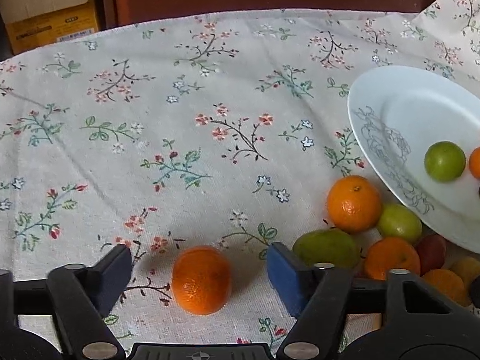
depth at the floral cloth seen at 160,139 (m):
0.231
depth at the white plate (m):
0.258
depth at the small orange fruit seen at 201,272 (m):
0.144
